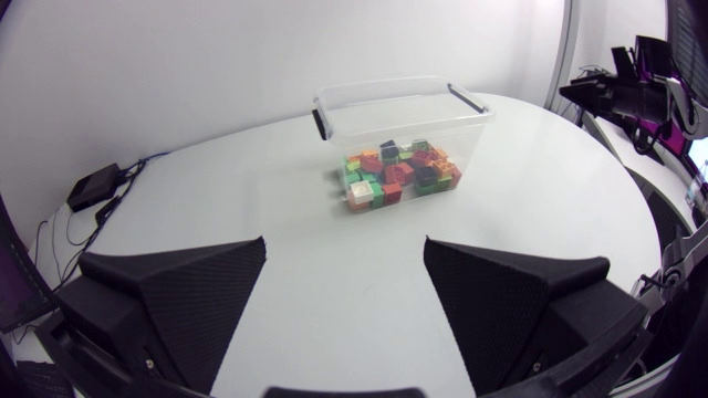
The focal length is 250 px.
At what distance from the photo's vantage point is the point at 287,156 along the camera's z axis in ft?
1.92

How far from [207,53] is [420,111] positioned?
56.3cm

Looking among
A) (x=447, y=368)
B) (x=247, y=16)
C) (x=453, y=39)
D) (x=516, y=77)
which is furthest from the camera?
(x=516, y=77)

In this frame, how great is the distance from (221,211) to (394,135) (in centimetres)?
36.3

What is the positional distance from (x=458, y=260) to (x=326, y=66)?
0.70m

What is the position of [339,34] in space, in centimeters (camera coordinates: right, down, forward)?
(-1.3, -41.1, 62.3)

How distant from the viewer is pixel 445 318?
28.5cm

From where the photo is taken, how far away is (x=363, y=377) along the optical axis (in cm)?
23.7

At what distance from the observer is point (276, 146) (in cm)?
62.3

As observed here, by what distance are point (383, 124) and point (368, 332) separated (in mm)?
384

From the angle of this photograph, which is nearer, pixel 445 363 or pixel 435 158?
pixel 445 363

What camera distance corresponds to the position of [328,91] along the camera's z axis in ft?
1.44

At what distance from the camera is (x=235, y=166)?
571mm

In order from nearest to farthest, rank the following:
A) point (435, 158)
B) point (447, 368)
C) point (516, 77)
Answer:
1. point (447, 368)
2. point (435, 158)
3. point (516, 77)

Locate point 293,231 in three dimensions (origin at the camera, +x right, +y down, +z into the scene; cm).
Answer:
(-8.6, 8.8, 41.9)

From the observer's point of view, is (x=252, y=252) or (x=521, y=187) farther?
(x=521, y=187)

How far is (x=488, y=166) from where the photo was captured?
516 millimetres

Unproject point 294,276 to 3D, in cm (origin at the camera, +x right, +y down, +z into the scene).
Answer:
(-7.4, 14.6, 35.4)

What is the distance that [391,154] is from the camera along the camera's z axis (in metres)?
0.36

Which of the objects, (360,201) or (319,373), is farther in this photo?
(360,201)

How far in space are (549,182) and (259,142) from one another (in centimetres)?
75.8

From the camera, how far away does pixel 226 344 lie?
6.6cm

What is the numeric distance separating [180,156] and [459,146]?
724mm
